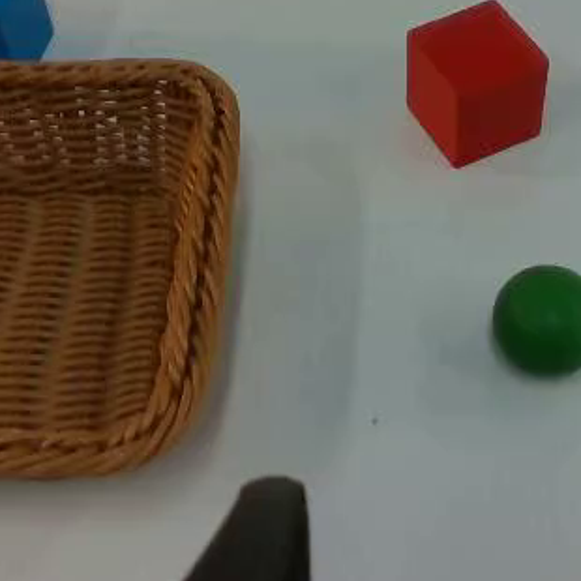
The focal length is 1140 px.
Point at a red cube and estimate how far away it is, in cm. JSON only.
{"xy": [476, 81], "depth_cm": 50.0}
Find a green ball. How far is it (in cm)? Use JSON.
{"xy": [548, 319], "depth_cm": 42.9}
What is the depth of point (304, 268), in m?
0.496
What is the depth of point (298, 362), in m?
0.464
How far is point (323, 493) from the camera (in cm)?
42.5
